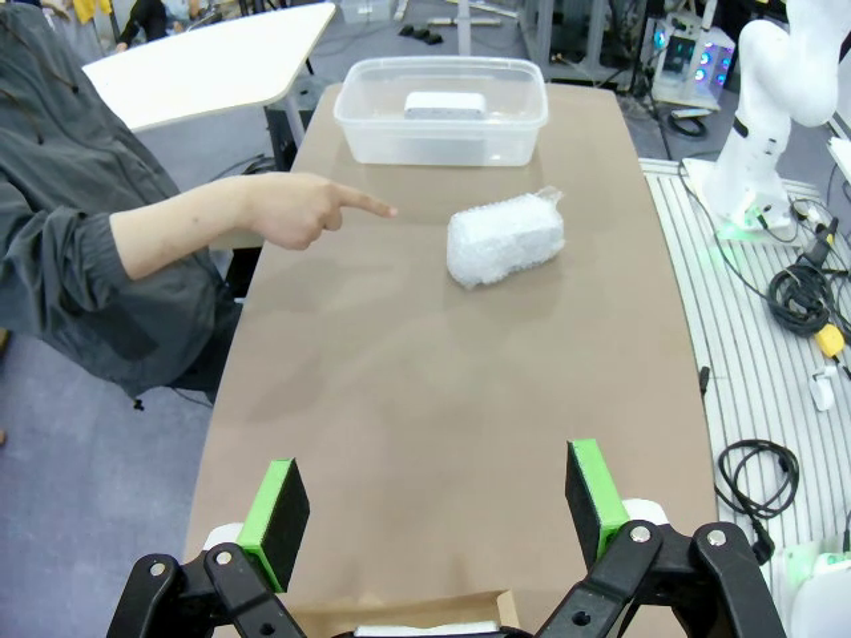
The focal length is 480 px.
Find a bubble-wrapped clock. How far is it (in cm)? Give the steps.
Pixel: (504, 239)
Edge pixels: (446, 255), (563, 223)
Size in pixels = sqrt((563 - 446)**2 + (255 - 223)**2) = 121 px
True size ~ 15.4 cm
Distance from the camera = focal length * true size / size in pixels = 480 * 15.4 / 121 = 61.1 cm
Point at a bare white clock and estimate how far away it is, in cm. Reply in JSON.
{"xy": [444, 105], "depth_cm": 72.8}
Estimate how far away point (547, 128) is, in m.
0.802
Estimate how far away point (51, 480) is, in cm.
137.0
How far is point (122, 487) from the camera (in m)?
1.370
